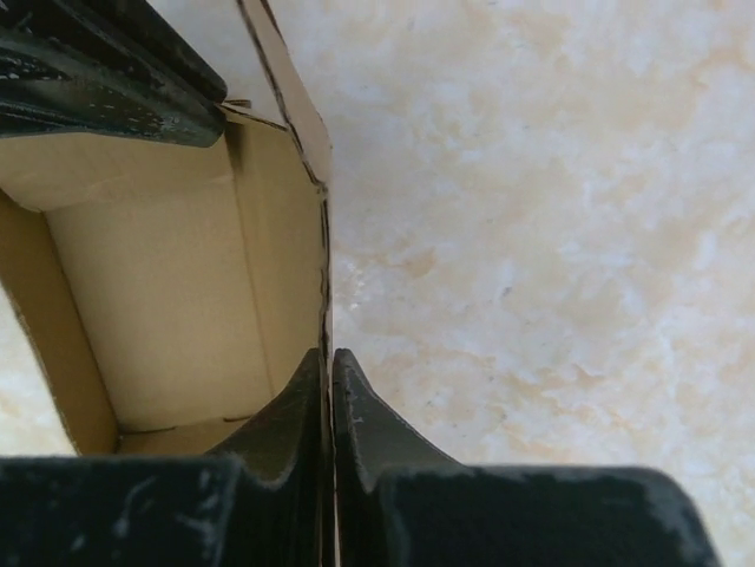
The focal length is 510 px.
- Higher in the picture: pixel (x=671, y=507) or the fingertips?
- the fingertips
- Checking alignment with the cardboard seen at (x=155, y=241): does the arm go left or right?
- left
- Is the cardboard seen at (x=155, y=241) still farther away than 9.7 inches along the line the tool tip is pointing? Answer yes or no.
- no
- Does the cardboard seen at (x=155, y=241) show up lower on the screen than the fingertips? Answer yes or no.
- no
